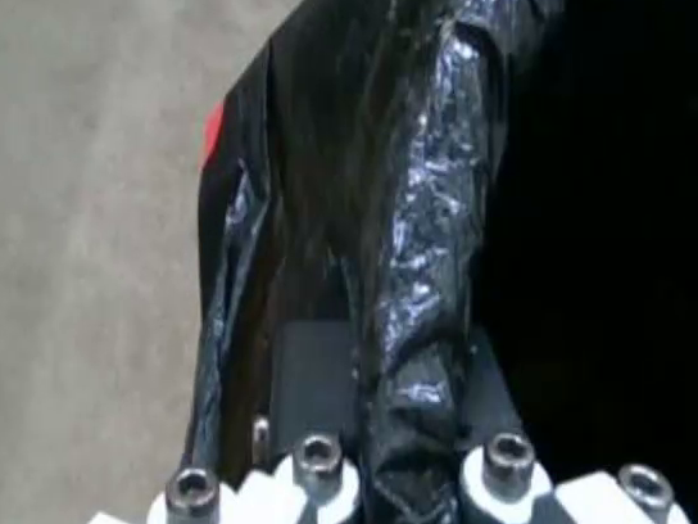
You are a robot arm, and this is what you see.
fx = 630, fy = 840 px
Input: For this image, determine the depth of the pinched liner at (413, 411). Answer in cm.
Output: 9.3 cm
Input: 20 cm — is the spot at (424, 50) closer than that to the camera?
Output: yes
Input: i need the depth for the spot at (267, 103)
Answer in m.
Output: 0.172 m
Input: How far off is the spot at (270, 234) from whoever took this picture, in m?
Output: 0.162 m
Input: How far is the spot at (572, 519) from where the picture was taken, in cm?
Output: 8.0 cm
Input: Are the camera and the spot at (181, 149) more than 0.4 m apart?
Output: yes
